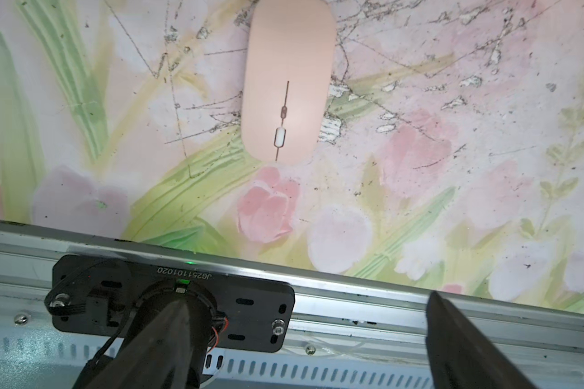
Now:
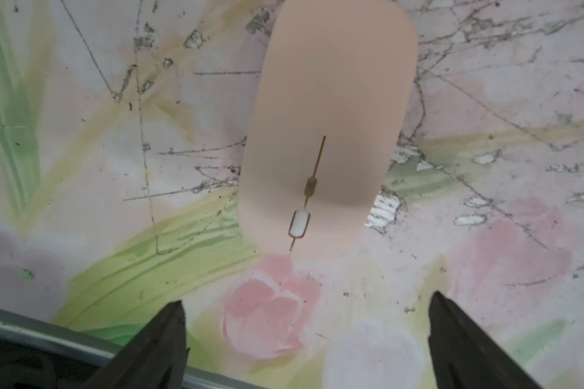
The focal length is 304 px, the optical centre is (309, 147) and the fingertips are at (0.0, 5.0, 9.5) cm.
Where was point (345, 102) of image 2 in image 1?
[297, 60]
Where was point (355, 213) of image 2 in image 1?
[313, 129]
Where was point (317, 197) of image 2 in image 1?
[289, 118]
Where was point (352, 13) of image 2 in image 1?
[296, 8]
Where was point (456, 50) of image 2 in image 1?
[361, 23]
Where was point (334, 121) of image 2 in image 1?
[292, 73]
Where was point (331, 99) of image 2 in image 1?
[289, 59]
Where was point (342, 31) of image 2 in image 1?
[291, 20]
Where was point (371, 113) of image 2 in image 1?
[313, 65]
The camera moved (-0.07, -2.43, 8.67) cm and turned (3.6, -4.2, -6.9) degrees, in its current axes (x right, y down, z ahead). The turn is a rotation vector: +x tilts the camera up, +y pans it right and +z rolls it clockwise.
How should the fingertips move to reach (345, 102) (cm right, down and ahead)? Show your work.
Same point in image 1: (297, 60)
Lens distortion: small, but non-square pixels can throw off triangulation
Estimated depth ≈ 10.9 cm
Right of the camera = (x − centre x) × depth ÷ focal length = (345 − 309) × 10.9 ÷ 304 = 1.3 cm
Down from the camera = (y − centre y) × depth ÷ focal length = (102 − 147) × 10.9 ÷ 304 = -1.6 cm
From the fingertips = (right, down, depth) − fingertips = (1.3, -1.6, 10.9) − (0.0, 5.0, 9.5) = (1.3, -6.6, 1.4) cm
Would closing now pinch that exact spot? no
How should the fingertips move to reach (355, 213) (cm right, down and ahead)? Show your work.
Same point in image 1: (313, 129)
Lens distortion: small, but non-square pixels can throw off triangulation
Estimated depth ≈ 12.5 cm
Right of the camera = (x − centre x) × depth ÷ focal length = (355 − 309) × 12.5 ÷ 304 = 1.9 cm
Down from the camera = (y − centre y) × depth ÷ focal length = (213 − 147) × 12.5 ÷ 304 = 2.7 cm
From the fingertips = (right, down, depth) − fingertips = (1.9, 2.7, 12.5) − (0.0, 5.0, 9.5) = (1.9, -2.3, 3.0) cm
Would closing now pinch that exact spot? no
